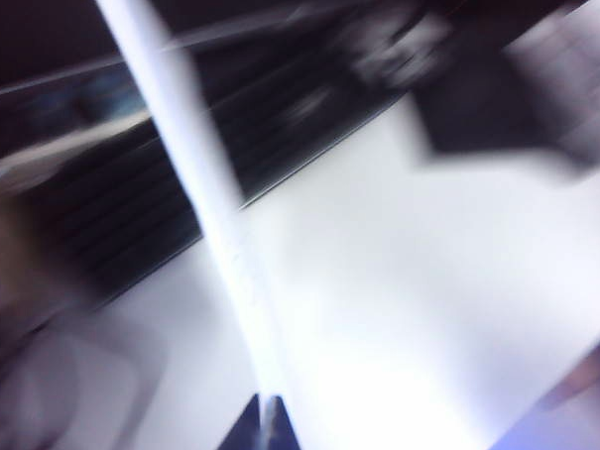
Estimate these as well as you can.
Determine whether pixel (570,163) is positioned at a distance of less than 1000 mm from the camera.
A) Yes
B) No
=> A)
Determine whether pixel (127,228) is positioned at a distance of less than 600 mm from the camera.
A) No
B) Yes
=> B)
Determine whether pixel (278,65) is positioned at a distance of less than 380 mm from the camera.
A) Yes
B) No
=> B)
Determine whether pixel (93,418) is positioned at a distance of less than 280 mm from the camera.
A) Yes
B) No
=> B)
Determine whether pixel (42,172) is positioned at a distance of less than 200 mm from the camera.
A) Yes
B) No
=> B)
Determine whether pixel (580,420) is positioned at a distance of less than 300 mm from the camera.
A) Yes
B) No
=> B)
